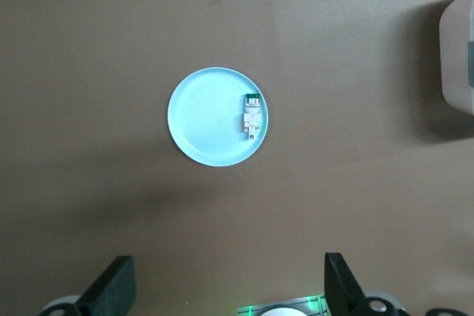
I'm curious how wide the blue plate seen at (205, 107) is.
0.184 m
Let me know the depth of the blue plate seen at (205, 107).
0.599 m
